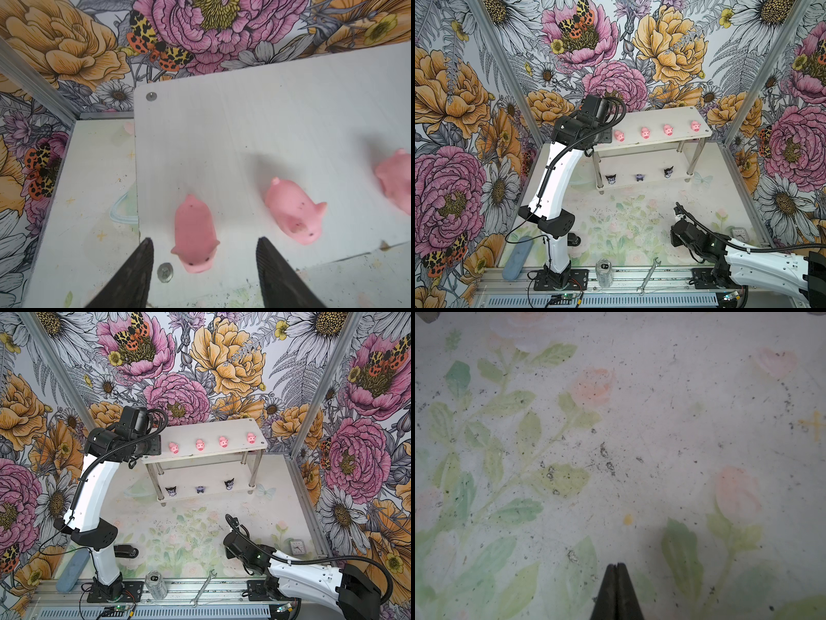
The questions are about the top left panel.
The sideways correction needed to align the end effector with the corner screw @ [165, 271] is 3.0 cm left.
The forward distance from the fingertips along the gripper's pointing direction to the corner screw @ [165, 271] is 1.9 cm.
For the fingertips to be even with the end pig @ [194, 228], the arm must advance 2.3 cm.
